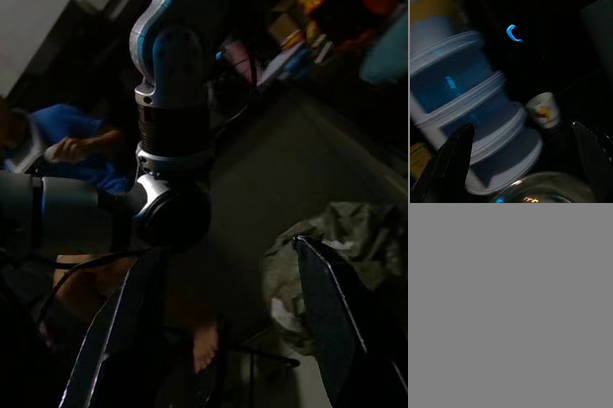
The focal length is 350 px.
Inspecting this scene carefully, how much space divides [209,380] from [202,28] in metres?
0.976

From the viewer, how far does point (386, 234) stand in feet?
2.936

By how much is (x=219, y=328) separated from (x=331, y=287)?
1081 millimetres

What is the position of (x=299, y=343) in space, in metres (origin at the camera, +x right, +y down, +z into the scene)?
(0.275, 0.401, 0.989)

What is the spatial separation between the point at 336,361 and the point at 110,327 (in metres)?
0.050

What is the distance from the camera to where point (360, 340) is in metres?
0.068

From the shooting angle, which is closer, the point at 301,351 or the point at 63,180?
the point at 63,180

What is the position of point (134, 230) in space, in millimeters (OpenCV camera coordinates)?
(-61, 22, 301)

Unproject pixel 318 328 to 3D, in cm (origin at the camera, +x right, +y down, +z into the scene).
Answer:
(2.9, 3.2, 8.8)

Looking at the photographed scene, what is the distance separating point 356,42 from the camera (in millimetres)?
537

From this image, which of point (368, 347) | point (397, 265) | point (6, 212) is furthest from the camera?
point (397, 265)

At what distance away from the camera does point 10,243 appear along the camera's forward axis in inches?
10.13

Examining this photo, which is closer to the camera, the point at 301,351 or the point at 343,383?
the point at 343,383

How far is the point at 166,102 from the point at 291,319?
0.828 metres

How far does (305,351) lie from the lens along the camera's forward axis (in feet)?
3.237

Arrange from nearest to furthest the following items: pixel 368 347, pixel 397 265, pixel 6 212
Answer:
pixel 368 347 → pixel 6 212 → pixel 397 265

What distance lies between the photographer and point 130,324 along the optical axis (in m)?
0.073

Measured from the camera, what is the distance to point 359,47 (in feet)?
1.783

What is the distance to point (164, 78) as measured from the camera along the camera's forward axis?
265 mm

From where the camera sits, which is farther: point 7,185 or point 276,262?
point 276,262

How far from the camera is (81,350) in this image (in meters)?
0.071

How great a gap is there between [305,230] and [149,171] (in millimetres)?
865

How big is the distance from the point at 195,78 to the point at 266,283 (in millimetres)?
890
